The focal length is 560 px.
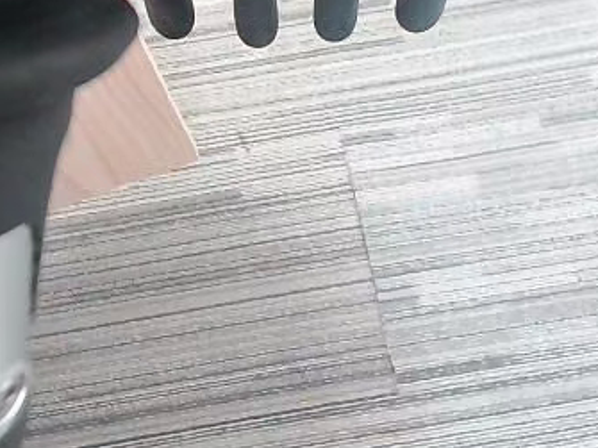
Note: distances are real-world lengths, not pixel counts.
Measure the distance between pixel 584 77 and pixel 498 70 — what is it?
3.84 inches

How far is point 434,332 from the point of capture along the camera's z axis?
0.60 meters

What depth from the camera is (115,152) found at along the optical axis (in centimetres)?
52.0

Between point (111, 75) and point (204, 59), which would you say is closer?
point (111, 75)

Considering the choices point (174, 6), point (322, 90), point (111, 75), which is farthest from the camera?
point (322, 90)

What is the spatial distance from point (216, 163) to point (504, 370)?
38.0 cm

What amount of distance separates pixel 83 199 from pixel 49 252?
13.1 centimetres

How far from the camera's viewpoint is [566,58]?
746 millimetres

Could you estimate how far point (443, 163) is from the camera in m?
0.68

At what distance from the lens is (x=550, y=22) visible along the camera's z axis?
0.77 meters

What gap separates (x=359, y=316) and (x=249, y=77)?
0.35 m

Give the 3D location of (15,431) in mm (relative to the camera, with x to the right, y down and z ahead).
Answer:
(-40, 29, 77)

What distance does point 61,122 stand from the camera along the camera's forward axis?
6.1cm

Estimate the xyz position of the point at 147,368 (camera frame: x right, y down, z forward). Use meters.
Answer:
(-0.160, 0.152, 0.589)

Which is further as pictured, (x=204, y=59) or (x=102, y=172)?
(x=204, y=59)

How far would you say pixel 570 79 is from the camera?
731mm

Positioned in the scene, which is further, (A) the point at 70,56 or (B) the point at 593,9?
(B) the point at 593,9

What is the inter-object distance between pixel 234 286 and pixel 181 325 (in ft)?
0.24

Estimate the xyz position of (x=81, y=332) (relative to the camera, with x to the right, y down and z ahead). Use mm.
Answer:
(-240, 120, 605)

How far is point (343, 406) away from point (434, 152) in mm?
310

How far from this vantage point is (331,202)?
26.18 inches

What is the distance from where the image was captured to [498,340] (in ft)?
1.96

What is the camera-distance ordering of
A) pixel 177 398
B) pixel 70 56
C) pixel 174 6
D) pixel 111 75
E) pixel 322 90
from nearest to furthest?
pixel 70 56 → pixel 174 6 → pixel 111 75 → pixel 177 398 → pixel 322 90
